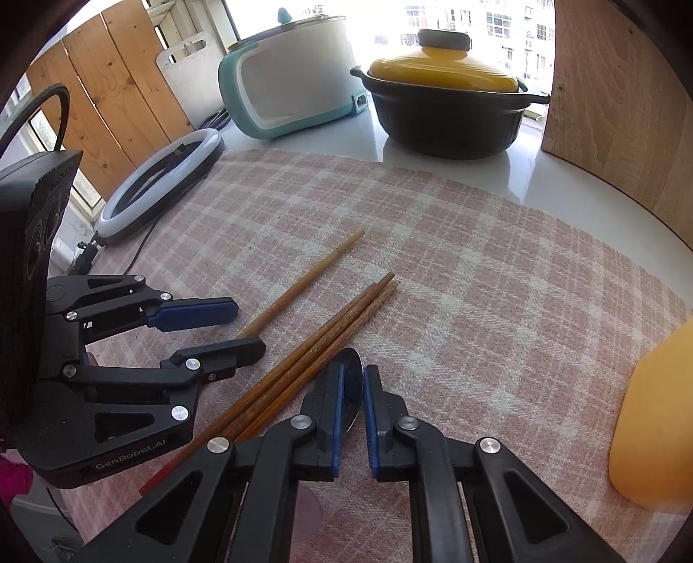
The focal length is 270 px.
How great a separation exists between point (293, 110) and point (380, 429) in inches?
13.23

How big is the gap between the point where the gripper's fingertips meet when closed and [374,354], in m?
0.016

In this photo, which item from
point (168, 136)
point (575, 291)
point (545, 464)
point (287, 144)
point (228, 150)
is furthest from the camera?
point (168, 136)

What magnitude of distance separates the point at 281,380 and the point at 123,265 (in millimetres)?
275

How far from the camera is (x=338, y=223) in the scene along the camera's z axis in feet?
0.609

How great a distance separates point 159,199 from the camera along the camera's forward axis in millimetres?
244

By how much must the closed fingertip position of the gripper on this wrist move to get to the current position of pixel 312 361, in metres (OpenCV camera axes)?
(-0.021, -0.004, 0.009)

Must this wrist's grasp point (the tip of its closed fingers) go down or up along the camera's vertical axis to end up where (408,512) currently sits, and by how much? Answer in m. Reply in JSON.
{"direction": "down", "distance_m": 0.063}

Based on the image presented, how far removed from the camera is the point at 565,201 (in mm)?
163

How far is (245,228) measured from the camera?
205 mm

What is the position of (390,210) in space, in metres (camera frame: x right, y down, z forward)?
(0.030, -0.065, 0.183)

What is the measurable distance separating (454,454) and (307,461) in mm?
44

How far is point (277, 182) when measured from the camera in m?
0.231

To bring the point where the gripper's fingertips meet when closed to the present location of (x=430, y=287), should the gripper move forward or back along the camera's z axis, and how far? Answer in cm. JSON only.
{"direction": "forward", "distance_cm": 1.9}

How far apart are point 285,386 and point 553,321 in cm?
15.6

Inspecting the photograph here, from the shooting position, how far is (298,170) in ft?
0.768

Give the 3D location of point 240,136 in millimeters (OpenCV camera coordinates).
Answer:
(-169, -256, 332)

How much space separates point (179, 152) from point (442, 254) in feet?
1.371

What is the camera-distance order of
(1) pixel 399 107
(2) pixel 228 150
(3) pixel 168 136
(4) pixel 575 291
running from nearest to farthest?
(4) pixel 575 291 < (1) pixel 399 107 < (2) pixel 228 150 < (3) pixel 168 136

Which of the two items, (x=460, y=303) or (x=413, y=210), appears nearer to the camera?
(x=460, y=303)

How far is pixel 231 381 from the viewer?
14.2 centimetres

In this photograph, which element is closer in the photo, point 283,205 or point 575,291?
point 575,291

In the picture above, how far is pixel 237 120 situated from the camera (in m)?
0.240

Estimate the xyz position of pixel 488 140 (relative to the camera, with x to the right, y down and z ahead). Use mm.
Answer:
(120, -139, 175)

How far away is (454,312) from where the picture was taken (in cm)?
13.7

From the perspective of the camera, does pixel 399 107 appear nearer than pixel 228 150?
Yes

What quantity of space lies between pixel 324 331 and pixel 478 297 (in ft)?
0.292
